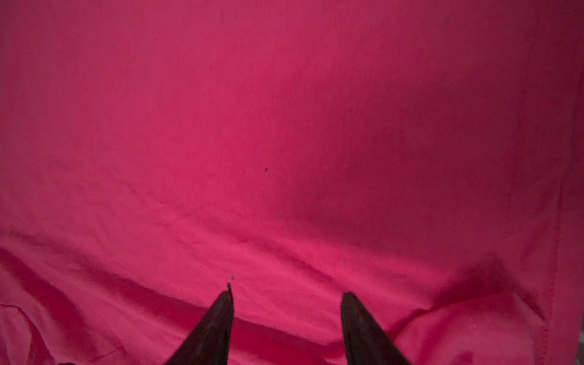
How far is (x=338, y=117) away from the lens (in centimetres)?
13.0

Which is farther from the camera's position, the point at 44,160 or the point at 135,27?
the point at 44,160

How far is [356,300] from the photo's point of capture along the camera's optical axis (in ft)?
0.271

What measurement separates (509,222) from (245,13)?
200 mm

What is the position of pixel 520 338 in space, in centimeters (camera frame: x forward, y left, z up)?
(11.9, -13.7, -8.4)

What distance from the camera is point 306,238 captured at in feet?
0.466

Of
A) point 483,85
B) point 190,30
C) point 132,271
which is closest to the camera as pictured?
point 483,85

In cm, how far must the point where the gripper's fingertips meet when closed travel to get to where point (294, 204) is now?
6.0

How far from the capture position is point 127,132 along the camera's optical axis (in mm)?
167

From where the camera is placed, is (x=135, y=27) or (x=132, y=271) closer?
(x=135, y=27)

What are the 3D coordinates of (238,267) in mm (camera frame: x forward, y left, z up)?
(156, 36, -60)

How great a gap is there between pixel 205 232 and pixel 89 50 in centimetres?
17.1

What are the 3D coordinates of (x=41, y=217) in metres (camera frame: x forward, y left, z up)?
(0.200, 0.238, -0.031)

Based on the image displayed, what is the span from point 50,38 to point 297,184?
245 millimetres

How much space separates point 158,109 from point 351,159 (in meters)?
0.149

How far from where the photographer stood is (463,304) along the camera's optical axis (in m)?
0.121

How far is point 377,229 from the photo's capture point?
13.1 centimetres

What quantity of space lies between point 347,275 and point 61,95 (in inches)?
10.83

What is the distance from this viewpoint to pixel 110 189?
177mm

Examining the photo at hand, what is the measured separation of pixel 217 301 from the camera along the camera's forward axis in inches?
3.29

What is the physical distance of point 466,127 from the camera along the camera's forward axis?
0.379 ft

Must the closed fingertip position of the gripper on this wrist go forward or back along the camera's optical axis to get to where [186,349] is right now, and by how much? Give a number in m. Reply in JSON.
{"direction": "back", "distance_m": 0.032}

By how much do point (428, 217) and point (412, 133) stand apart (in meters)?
0.049

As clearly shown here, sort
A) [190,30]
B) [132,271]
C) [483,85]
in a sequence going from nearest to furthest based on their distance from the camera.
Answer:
[483,85] < [190,30] < [132,271]

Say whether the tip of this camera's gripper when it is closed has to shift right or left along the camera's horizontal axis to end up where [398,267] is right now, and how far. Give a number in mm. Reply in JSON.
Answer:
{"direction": "right", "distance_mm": 73}

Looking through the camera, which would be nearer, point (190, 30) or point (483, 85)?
point (483, 85)

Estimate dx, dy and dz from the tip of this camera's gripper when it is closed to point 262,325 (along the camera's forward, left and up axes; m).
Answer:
(0.062, 0.016, -0.051)
